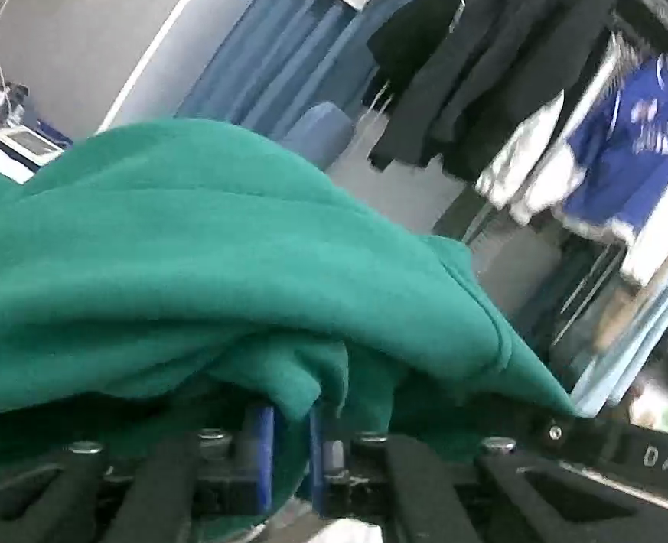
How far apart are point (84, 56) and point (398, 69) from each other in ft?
3.23

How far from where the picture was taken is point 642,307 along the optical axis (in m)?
1.54

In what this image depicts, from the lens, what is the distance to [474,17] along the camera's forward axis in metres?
1.35

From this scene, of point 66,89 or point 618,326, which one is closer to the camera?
point 66,89

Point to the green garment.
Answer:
[157, 261]

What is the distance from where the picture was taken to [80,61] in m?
1.26

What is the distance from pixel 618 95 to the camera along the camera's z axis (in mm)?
1601

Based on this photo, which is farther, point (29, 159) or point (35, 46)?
point (35, 46)

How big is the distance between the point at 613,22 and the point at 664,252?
1.00 metres

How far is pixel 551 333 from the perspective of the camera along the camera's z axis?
169.1 cm

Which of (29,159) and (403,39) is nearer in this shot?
(29,159)

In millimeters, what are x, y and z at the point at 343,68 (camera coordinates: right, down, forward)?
(42, -765, 2075)

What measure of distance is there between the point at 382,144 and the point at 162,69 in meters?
0.65

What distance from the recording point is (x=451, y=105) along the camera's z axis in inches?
53.13

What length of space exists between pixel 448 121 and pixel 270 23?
1.04 m

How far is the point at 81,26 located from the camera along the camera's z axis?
1.23 m

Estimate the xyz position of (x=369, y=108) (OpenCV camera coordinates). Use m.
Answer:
(0.132, -0.577, 1.987)

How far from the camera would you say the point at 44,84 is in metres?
1.26
